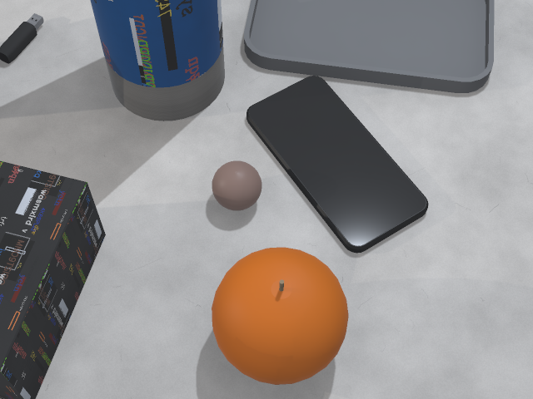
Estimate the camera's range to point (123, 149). 585 millimetres.
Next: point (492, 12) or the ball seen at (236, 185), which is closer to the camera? The ball seen at (236, 185).
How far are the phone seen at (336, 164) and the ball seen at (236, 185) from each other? 81 millimetres.
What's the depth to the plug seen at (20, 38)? 622 millimetres.
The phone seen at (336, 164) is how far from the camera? 570 millimetres.
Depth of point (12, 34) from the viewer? 624 millimetres.
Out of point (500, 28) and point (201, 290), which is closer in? Point (201, 290).
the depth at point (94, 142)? 588 millimetres.
